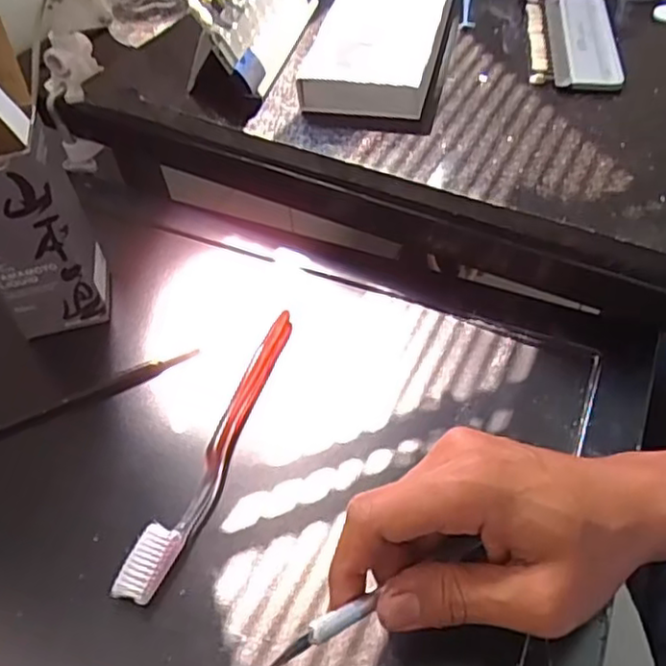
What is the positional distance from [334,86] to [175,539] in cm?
30.7

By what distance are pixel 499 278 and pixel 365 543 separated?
23.1cm

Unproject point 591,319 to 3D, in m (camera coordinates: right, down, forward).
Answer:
(0.168, -0.009, 0.423)

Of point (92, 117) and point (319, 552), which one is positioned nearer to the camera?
point (319, 552)

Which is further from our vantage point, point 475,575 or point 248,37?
point 248,37

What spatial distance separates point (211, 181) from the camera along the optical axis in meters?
0.514

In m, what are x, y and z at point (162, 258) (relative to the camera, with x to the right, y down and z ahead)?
(-0.128, -0.057, 0.510)

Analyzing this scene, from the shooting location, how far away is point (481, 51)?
20.14 inches

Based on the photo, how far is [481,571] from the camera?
282 mm

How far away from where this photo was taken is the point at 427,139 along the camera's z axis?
440 mm

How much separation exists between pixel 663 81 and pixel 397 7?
0.315 meters

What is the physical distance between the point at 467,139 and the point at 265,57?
0.800 ft

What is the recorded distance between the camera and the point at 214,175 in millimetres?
507

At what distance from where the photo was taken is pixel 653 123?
0.440 metres

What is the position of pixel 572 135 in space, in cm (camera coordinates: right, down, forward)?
(16.3, -13.4, 43.5)

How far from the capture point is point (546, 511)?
0.271 meters

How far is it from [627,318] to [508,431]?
0.363 feet

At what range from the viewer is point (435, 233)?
43.5 cm

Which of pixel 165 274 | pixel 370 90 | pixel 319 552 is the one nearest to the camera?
pixel 319 552

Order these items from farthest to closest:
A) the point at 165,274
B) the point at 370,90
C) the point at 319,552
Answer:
the point at 165,274
the point at 370,90
the point at 319,552

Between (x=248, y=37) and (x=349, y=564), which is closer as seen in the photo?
(x=349, y=564)

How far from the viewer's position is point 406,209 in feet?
1.426

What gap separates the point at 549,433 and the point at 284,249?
0.742ft
